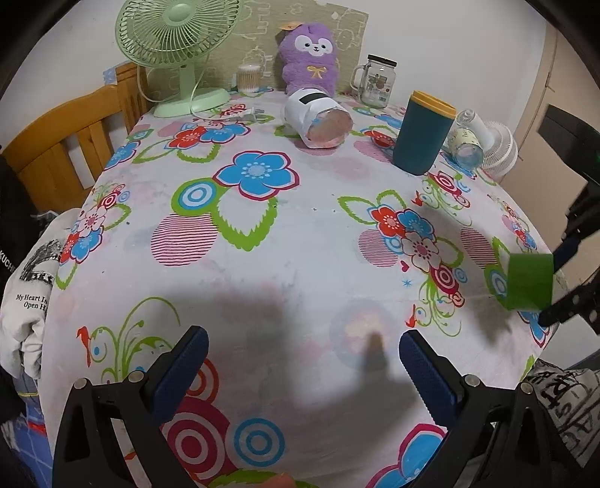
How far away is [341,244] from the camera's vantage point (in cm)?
17.6

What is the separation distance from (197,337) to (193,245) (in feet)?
0.286

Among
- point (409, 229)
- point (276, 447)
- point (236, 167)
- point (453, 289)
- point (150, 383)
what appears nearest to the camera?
point (150, 383)

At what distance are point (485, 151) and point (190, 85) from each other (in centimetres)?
94.9

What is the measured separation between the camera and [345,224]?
0.622 feet

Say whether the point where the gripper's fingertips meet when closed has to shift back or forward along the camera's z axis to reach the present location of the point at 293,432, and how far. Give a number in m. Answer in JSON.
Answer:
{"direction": "back", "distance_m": 0.034}

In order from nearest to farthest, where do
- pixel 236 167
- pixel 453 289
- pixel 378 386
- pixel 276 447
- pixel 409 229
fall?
pixel 276 447 → pixel 378 386 → pixel 453 289 → pixel 409 229 → pixel 236 167

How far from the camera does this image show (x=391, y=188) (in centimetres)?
23.4

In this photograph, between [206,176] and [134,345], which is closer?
[134,345]

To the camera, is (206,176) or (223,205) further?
(206,176)

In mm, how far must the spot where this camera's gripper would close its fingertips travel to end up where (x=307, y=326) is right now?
7

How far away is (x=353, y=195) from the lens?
0.216m

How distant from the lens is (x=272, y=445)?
9.1 cm

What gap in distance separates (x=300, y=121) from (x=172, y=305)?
23.3 centimetres

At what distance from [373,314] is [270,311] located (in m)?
0.067

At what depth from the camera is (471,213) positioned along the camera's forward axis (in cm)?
23.7

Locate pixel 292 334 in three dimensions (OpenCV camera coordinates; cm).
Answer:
(-0.5, 4.2, 13.1)

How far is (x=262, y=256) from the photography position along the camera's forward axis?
0.528 feet

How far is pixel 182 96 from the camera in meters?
0.339

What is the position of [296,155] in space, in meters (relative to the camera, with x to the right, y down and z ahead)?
(-0.007, -0.125, 0.251)

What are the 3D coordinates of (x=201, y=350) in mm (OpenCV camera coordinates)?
(-49, 43, 99)

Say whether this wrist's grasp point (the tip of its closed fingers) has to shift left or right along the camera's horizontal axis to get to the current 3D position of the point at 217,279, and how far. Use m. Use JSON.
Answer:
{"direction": "left", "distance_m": 0.056}

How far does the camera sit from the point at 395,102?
59.0 centimetres

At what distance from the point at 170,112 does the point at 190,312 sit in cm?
42.4

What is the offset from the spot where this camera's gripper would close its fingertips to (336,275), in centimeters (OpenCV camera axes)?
(2.4, -2.5, 2.8)

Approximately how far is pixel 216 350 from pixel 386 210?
0.614ft
